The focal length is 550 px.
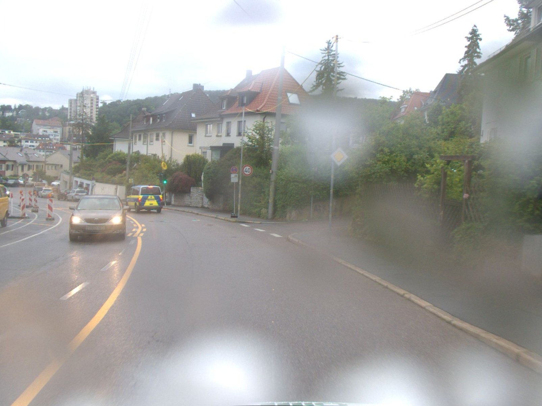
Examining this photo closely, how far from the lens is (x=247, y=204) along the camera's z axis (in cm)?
3725

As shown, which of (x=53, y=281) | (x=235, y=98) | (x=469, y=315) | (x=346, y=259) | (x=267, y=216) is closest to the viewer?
(x=469, y=315)

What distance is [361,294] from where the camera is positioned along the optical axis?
8.76 metres

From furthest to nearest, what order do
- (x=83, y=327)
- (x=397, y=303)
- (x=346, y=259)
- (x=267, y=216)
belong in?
(x=267, y=216) > (x=346, y=259) > (x=397, y=303) > (x=83, y=327)

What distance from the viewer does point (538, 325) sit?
643cm

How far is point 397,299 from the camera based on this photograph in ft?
27.4

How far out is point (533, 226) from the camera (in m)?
10.2

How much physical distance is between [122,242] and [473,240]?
10.9m

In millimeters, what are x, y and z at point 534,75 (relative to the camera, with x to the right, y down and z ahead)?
(11004, -5060, 22696)

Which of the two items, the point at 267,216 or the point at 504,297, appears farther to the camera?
the point at 267,216

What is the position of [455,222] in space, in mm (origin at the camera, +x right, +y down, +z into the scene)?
(4842, 480, 14311)

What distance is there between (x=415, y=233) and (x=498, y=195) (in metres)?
4.41

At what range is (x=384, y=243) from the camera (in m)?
16.8

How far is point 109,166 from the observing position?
7887 cm

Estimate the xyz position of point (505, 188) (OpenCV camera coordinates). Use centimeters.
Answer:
(453, -27, 1051)

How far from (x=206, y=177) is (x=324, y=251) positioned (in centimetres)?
2930

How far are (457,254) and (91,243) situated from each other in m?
11.6

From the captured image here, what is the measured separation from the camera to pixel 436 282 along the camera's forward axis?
9815mm

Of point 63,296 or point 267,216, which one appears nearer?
point 63,296

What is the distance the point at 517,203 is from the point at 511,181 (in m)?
0.41

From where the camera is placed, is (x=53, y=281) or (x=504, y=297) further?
(x=53, y=281)

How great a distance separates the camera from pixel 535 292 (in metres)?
8.67

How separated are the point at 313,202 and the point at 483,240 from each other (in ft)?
60.4
